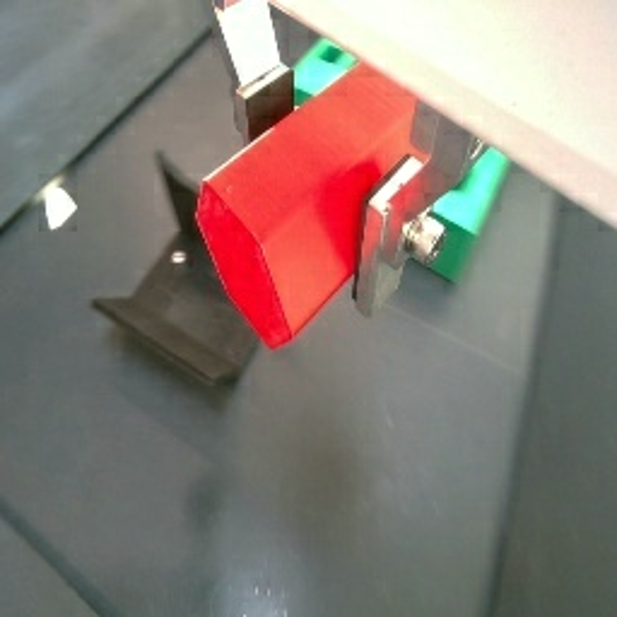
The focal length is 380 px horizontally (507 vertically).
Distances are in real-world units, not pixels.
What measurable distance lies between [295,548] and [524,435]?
0.175 metres

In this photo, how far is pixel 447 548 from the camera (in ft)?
0.793

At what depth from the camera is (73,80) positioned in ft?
1.429

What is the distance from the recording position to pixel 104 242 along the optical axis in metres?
0.376

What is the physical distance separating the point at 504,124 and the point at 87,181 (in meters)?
0.459

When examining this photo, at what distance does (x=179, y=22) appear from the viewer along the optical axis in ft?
1.729

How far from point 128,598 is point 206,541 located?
0.052m

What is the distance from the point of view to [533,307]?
32.3 cm

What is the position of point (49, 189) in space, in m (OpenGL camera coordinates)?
(-0.279, 0.099, -0.413)

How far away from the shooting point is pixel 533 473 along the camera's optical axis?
0.246m

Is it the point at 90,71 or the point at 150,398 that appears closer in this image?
the point at 150,398

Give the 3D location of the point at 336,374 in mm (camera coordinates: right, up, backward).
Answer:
(28, -40, -301)

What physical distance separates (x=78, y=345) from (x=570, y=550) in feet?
1.210

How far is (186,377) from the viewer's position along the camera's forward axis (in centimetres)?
30.5

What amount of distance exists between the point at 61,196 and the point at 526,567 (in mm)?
484

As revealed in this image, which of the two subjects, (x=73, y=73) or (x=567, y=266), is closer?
(x=567, y=266)

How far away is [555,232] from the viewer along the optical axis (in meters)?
0.360

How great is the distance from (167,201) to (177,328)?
13.4cm

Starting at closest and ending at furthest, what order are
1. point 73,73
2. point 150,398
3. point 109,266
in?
1. point 150,398
2. point 109,266
3. point 73,73

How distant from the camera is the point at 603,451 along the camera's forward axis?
8.73 inches

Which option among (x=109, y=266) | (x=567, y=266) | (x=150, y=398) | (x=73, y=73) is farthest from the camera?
(x=73, y=73)

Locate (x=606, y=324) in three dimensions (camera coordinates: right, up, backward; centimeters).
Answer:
(21.7, -0.8, -26.5)
